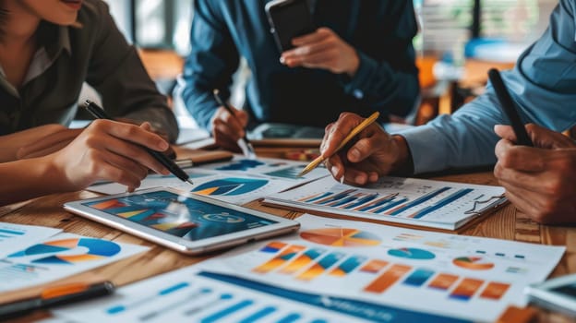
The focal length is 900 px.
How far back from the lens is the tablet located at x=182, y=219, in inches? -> 35.8in
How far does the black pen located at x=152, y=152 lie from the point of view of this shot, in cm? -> 100.9cm
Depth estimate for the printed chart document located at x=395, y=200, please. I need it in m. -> 1.017m
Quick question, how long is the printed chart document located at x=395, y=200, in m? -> 0.267m
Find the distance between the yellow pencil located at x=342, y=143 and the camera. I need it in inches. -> 42.8in
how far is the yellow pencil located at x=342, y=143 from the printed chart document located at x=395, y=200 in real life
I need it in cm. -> 11.1cm
